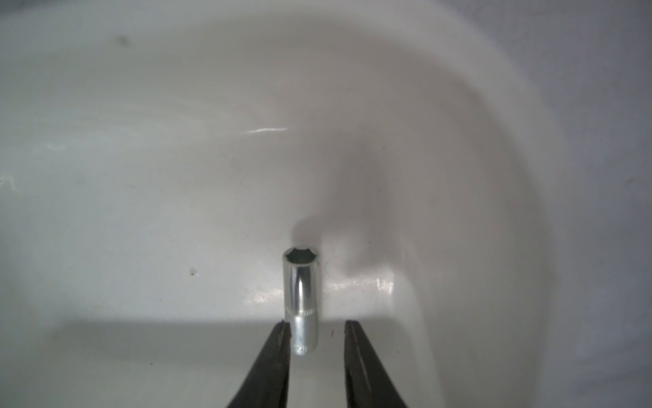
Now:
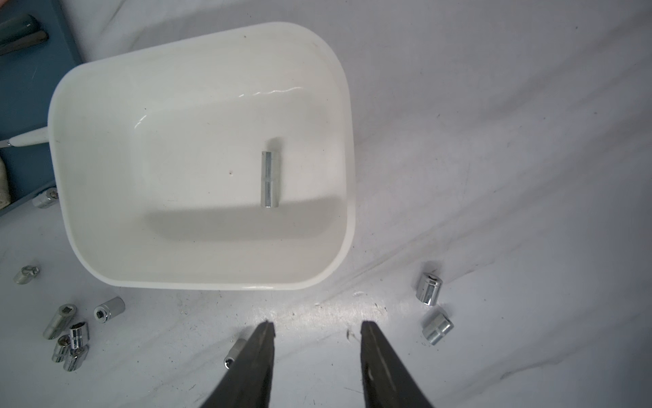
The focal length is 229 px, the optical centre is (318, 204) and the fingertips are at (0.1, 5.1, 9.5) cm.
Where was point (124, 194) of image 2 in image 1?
[15, 305]
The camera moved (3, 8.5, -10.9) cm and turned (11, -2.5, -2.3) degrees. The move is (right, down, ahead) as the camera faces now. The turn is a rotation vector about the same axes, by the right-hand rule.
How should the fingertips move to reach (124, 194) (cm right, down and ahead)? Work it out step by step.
Same point in image 1: (15, 305)
Lens distortion: small
With the camera's turn undone = (15, 305) rotated by (-11, 2.5, 2.3) degrees = (8, 342)
Disparity in y = 342 − 194 = 148 px
Pixels from centre = 342 − 204 = 138 px
Depth = (focal length × move down − pixels from centre × move ahead) / disparity = (229 × 8.5 − 138 × (-10.9)) / 148 = (1946.5 − (-1504.2)) / 148 = 3450.7 / 148 = 23.3 cm
Right of the camera = (x − centre x) × depth / focal length = (124 − 318) × 23.3 / 229 = -19.7 cm
Down from the camera = (y − centre y) × depth / focal length = (194 − 204) × 23.3 / 229 = -1.0 cm
Offset = (right, down, depth) − fingertips = (-19.7, -1.0, 23.3) − (0.1, 5.1, 9.5) = (-19.8, -6.1, 13.8) cm
Between the fingers? no
